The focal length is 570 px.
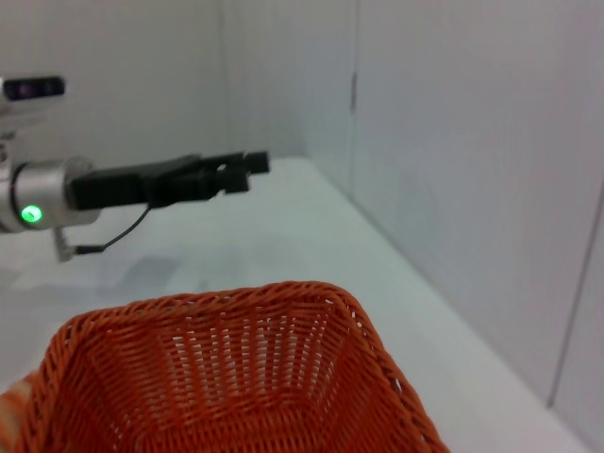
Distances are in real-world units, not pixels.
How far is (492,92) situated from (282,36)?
56.1 centimetres

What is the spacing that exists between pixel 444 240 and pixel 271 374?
24.1 cm

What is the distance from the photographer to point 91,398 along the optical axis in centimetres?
34.7

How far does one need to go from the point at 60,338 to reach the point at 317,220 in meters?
0.42

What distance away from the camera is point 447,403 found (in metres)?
0.44

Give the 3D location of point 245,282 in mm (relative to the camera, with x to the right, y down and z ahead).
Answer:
(-65, 57, 597)

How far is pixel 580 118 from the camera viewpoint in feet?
1.25

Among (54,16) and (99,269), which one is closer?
(99,269)

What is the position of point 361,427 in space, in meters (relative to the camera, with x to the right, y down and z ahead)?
(0.032, 0.121, 0.348)

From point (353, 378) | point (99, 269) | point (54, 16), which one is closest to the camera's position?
point (353, 378)

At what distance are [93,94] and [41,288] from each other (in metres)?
0.74

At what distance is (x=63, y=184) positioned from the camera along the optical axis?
0.46 m

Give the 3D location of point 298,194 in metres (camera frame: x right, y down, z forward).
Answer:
(-0.014, -0.046, 0.801)

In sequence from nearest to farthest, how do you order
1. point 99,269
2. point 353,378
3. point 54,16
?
point 353,378 < point 99,269 < point 54,16

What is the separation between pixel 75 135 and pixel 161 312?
100.4cm

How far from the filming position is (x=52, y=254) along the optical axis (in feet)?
2.15

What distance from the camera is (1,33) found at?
3.655ft

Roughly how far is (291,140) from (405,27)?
44.1 cm

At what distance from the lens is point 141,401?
380 millimetres

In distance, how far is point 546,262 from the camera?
426 millimetres

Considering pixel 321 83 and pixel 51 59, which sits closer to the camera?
pixel 321 83

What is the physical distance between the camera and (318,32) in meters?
0.80
